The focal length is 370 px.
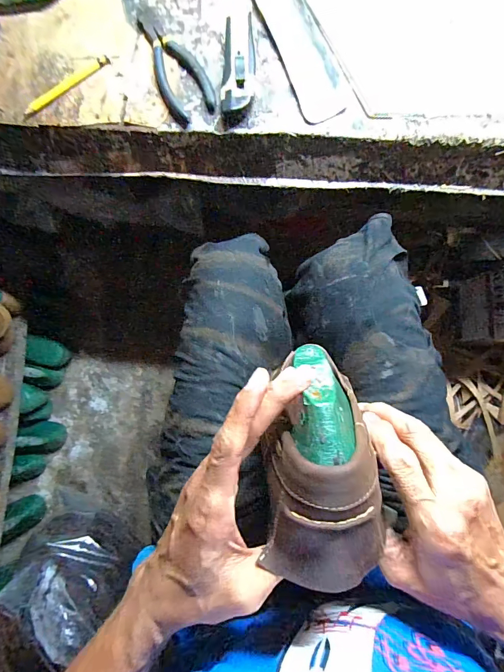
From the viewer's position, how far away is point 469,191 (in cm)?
44.6

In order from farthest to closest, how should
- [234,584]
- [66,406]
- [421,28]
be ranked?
[66,406] > [421,28] > [234,584]

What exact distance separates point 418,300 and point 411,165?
0.16 meters

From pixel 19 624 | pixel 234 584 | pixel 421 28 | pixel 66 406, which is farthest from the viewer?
pixel 66 406

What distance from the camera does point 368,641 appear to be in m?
0.26

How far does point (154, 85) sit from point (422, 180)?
1.116 feet

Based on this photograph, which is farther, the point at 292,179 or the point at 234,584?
the point at 292,179

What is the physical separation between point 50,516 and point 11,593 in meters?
0.21

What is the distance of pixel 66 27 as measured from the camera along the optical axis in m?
0.44

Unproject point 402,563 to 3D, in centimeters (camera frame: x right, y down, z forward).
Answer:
(10.8, 16.4, 26.3)

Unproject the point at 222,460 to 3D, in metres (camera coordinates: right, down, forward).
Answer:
(-0.018, 0.078, 0.230)

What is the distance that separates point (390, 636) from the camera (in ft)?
0.85

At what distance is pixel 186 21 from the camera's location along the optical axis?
43.3 centimetres

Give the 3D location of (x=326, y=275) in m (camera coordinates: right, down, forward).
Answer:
(0.087, -0.071, 0.431)

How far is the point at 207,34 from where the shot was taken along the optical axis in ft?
1.41

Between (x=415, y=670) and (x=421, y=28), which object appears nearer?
(x=415, y=670)

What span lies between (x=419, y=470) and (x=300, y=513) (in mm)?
93

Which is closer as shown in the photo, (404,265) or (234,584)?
(234,584)

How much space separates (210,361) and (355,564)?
0.24m

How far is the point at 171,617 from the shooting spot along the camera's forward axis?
0.808ft

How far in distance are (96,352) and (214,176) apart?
64.1cm

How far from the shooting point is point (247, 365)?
0.41m

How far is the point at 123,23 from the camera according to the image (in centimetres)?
43.1
